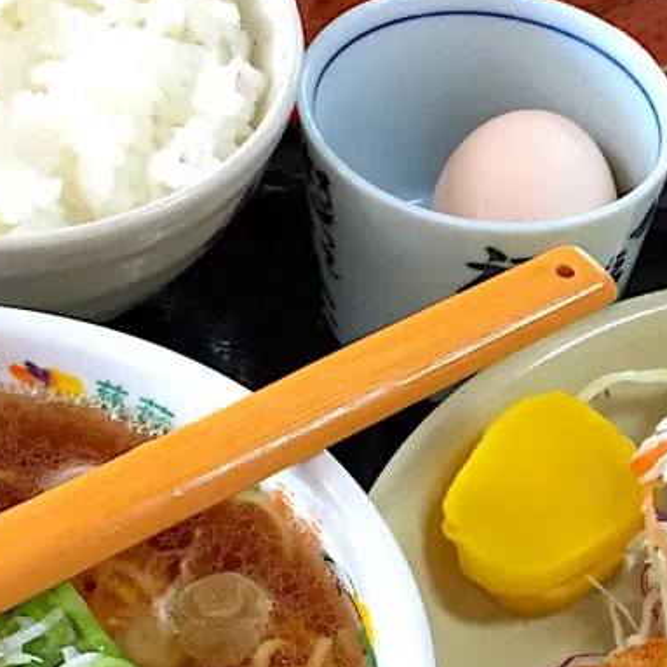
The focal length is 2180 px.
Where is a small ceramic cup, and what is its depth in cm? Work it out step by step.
Pixel: (429, 110)
Opposite edges: (314, 204), (652, 58)
Apparent span = sqrt((652 - 314)^2 + (204 - 58)^2) = 368 px
Real span: about 8.2 cm
Depth = focal length * real span / apparent span = 2180 * 8.2 / 368 = 48.6 cm
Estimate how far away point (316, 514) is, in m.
0.36
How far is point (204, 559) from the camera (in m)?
0.38
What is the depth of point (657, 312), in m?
0.49
